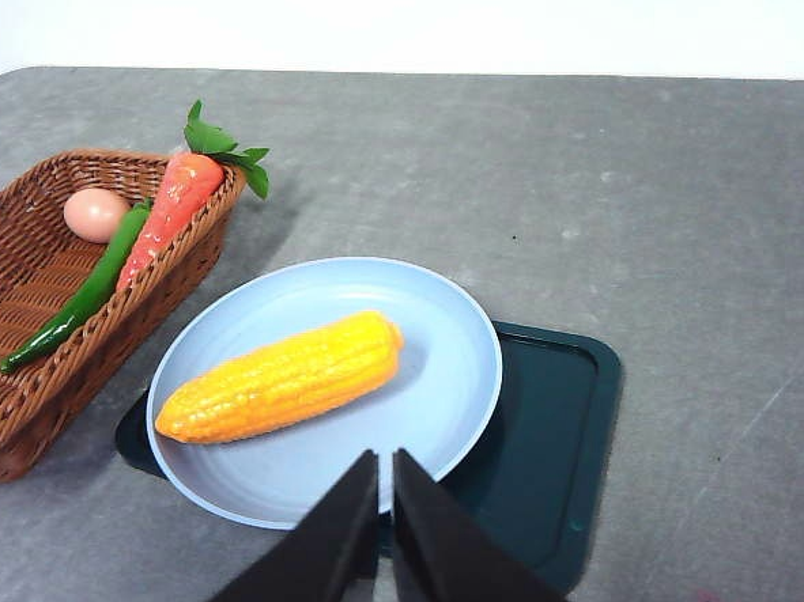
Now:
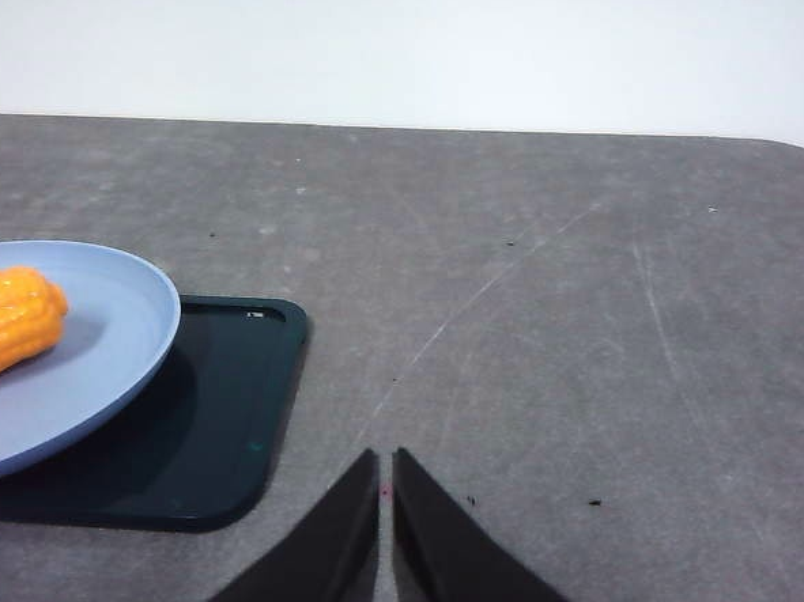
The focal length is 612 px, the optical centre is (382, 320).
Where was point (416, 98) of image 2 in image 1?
[753, 43]
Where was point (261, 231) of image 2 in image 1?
[565, 235]
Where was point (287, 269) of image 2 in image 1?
[594, 290]
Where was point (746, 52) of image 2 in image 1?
out of view
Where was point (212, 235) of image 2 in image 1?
[515, 238]
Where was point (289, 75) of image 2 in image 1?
[598, 21]
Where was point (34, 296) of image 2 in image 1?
[382, 344]
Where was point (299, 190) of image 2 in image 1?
[605, 177]
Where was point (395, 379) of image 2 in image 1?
[719, 459]
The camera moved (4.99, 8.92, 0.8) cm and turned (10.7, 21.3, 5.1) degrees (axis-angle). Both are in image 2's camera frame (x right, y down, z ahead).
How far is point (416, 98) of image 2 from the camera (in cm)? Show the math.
Same point in image 1: (753, 43)
Lens distortion: small
With the camera's turn undone = (753, 43) rotated by (-10.7, -21.3, -5.1) degrees = (460, 180)
Parallax in y = 180 - 98 = 82 px
Pixels from centre = 180 - 320 = -140 px
Depth = (focal length * move down - pixels from centre * move ahead) / parallax = (612 * 8.92 - (-140) * 0.8) / 82 = (5459.04 - (-112)) / 82 = 5571.04 / 82 = 67.9 cm
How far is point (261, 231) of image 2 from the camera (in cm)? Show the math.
Same point in image 1: (565, 235)
Lens distortion: small
With the camera's turn undone = (565, 235) rotated by (-10.7, -21.3, -5.1) degrees = (328, 347)
Parallax in y = 347 - 231 = 116 px
Pixels from centre = 347 - 320 = 27 px
Depth = (focal length * move down - pixels from centre * move ahead) / parallax = (612 * 8.92 - 27 * 0.8) / 116 = (5459.04 - 21.6) / 116 = 5437.44 / 116 = 46.9 cm
